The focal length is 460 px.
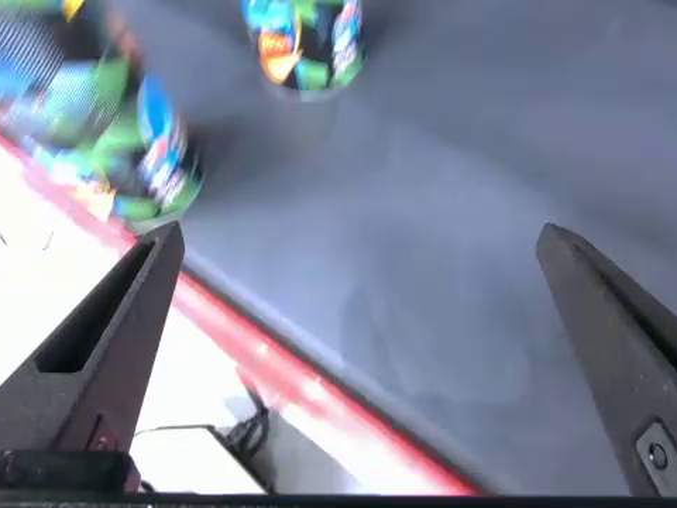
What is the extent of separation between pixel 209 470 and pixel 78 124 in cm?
87.0

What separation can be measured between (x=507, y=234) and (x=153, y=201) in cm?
17.3

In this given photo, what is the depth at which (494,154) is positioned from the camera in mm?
249

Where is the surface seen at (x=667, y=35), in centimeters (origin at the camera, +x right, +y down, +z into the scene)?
(19.2, -12.7, 27.7)

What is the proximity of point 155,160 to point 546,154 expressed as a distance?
195 millimetres

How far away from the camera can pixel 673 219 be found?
8.94 inches

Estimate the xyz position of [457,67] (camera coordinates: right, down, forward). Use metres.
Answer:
(0.070, -0.110, 0.276)

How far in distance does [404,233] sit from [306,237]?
0.049m

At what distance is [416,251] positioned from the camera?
0.751 feet

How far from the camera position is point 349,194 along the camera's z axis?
245mm

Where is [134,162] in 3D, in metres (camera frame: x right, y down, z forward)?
(-0.088, -0.039, 0.197)

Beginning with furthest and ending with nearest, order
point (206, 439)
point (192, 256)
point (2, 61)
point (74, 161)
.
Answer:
point (206, 439)
point (192, 256)
point (74, 161)
point (2, 61)

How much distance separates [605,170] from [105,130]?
0.235 meters

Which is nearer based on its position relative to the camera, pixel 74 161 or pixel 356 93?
pixel 74 161

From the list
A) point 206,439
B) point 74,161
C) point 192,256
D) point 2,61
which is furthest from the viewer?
point 206,439

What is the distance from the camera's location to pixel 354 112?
26.6cm

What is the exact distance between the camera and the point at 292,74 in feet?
0.860

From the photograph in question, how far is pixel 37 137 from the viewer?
16.8 cm

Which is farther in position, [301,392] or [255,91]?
[255,91]

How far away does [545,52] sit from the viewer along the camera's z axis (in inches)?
10.90

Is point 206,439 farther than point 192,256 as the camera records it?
Yes

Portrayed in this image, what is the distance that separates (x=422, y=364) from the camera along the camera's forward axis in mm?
207

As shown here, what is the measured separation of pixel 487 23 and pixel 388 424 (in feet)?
0.796
